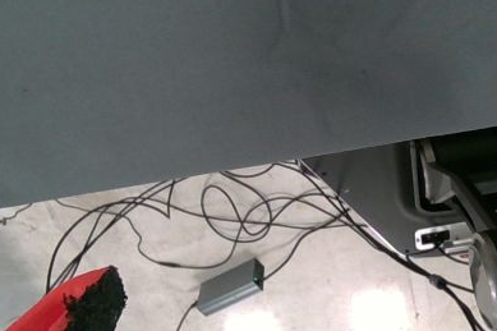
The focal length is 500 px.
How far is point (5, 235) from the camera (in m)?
1.51
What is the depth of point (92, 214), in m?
1.45
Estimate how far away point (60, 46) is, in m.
0.22
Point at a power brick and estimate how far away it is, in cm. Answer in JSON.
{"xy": [229, 286], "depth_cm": 153.5}
